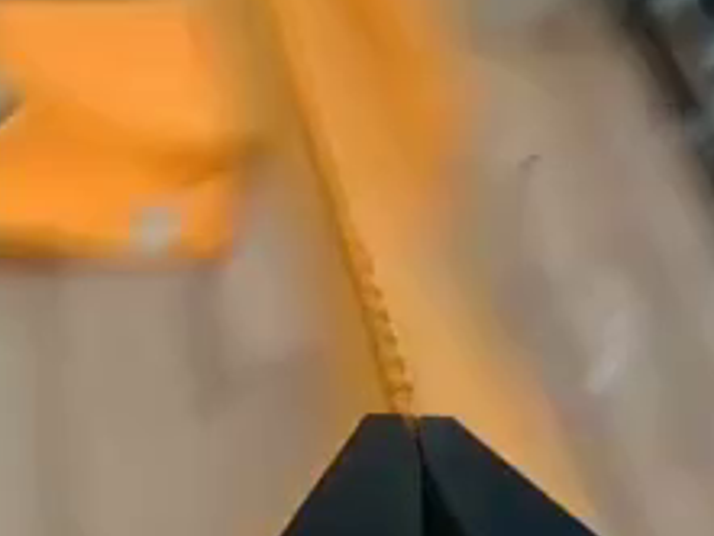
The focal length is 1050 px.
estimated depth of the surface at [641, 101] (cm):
67.8
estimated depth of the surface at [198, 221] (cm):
60.4
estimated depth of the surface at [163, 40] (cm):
66.7
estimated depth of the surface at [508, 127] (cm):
66.1
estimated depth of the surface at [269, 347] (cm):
56.4
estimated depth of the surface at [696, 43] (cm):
69.8
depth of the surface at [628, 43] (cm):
70.9
